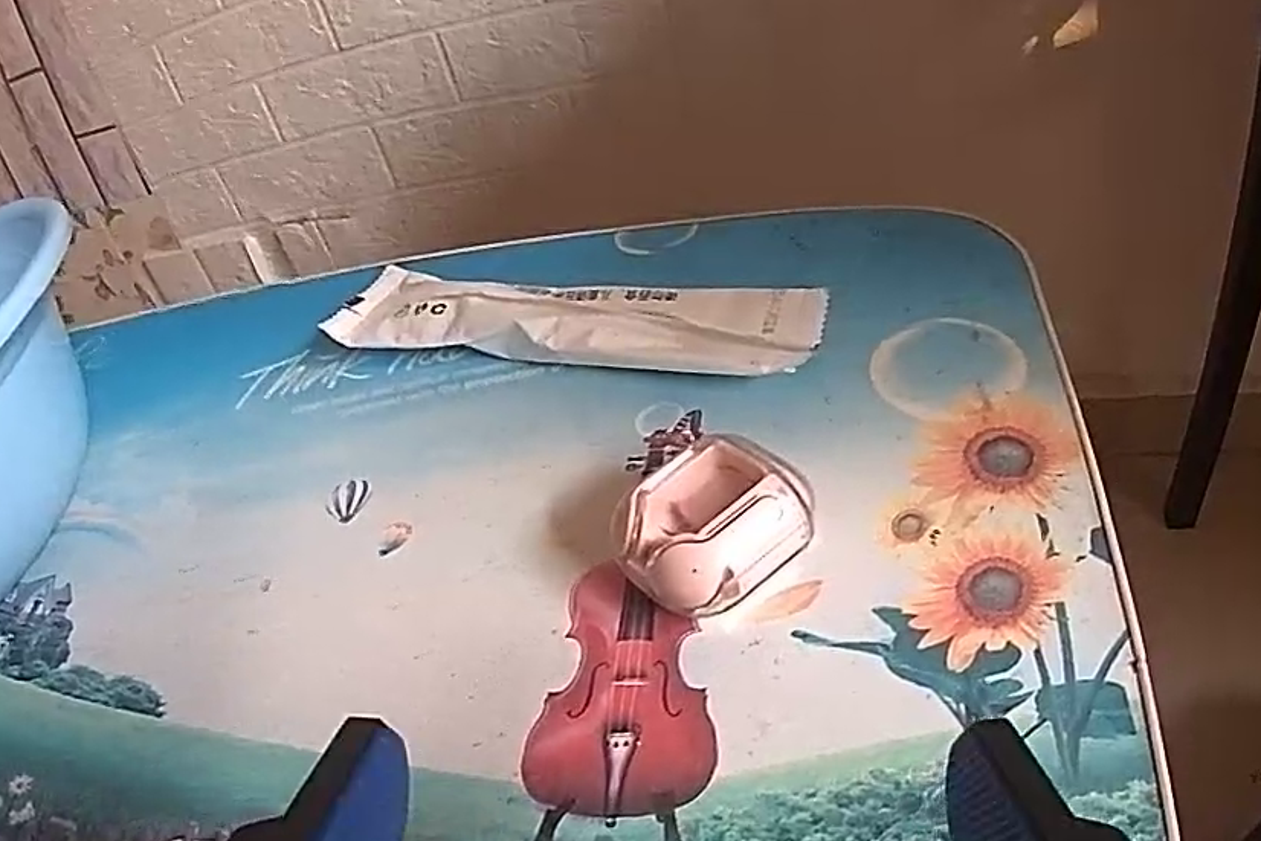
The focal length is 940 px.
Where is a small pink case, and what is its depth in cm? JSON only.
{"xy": [710, 539], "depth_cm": 21.7}
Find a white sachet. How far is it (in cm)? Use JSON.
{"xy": [582, 319], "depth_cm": 30.6}
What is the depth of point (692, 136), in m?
0.755
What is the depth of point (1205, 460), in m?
0.789
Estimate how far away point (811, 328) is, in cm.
29.9
